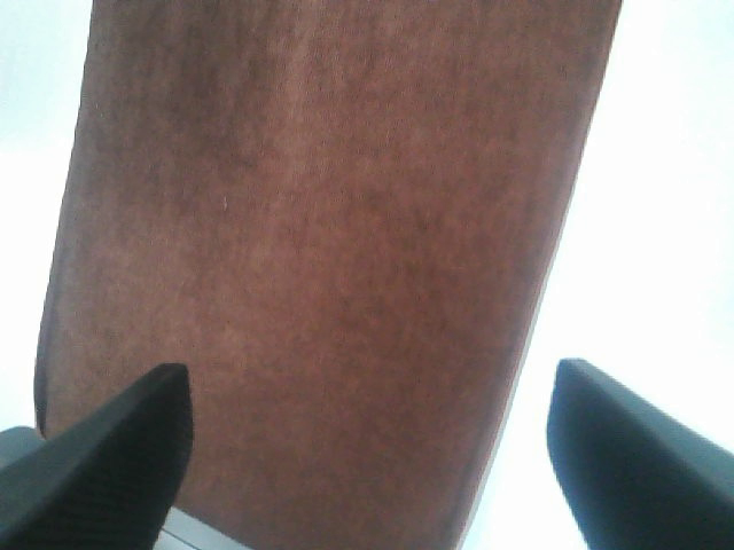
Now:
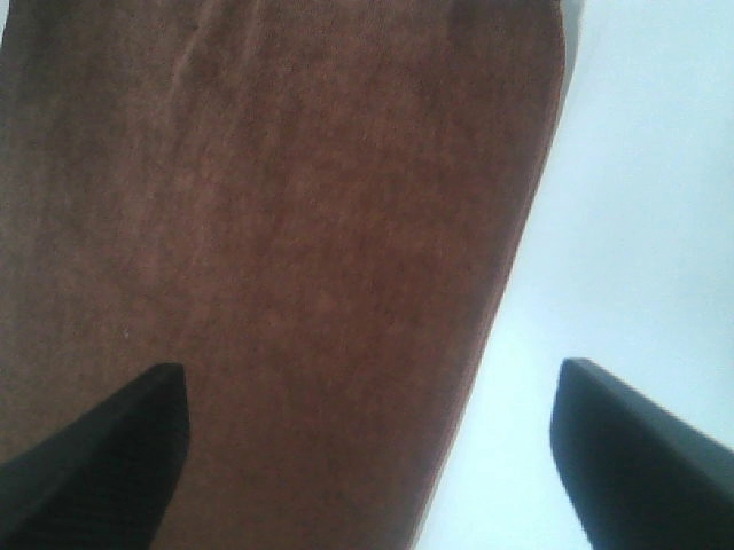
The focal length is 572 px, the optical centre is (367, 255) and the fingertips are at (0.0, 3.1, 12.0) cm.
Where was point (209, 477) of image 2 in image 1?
[310, 333]
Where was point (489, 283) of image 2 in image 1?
[585, 82]
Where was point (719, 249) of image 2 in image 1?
out of view
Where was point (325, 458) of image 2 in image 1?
[427, 290]
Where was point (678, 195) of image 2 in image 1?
out of view
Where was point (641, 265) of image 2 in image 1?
out of view
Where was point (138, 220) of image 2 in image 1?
[232, 91]
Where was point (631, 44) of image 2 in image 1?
out of view
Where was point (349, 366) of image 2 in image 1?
[446, 193]
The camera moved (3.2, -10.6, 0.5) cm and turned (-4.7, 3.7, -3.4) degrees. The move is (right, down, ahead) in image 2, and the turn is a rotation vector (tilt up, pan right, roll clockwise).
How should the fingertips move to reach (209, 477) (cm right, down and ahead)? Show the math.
In image 1: (310, 333)
Lens distortion: small
Corrected for the turn = (310, 333) rotated by (4.7, -3.7, 3.4) degrees = (270, 282)
Parallax in y = 282 − 477 = -195 px
Pixels from centre = 282 − 255 = 27 px
Depth = (focal length × move down − pixels from centre × move ahead) / parallax = (572 × (-10.6) − 27 × 0.5) / (-195) = (-6063.2 − 13.5) / (-195) = -6076.7 / (-195) = 31.2 cm
Right of the camera = (x − centre x) × depth / focal length = (209 − 367) × 31.2 / 572 = -8.6 cm
Down from the camera = (y − centre y) × depth / focal length = (477 − 255) × 31.2 / 572 = 12.1 cm
Offset = (right, down, depth) − fingertips = (-8.6, 12.1, 31.2) − (0.0, 3.1, 12.0) = (-8.6, 9.0, 19.2) cm
Between the fingers? no
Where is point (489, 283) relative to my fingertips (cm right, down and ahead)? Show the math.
In image 1: (585, 82)
Lens distortion: small
Corrected for the turn = (585, 82) rotated by (4.7, -3.7, 3.4) degrees = (560, 46)
Parallax in y = 46 − 283 = -237 px
Pixels from centre = 46 − 255 = -209 px
Depth = (focal length × move down − pixels from centre × move ahead) / parallax = (572 × (-10.6) − (-209) × 0.5) / (-237) = (-6063.2 − (-104.5)) / (-237) = -5958.7 / (-237) = 25.1 cm
Right of the camera = (x − centre x) × depth / focal length = (489 − 367) × 25.1 / 572 = 5.4 cm
Down from the camera = (y − centre y) × depth / focal length = (283 − 255) × 25.1 / 572 = 1.2 cm
Offset = (right, down, depth) − fingertips = (5.4, 1.2, 25.1) − (0.0, 3.1, 12.0) = (5.4, -1.9, 13.1) cm
Between the fingers? no
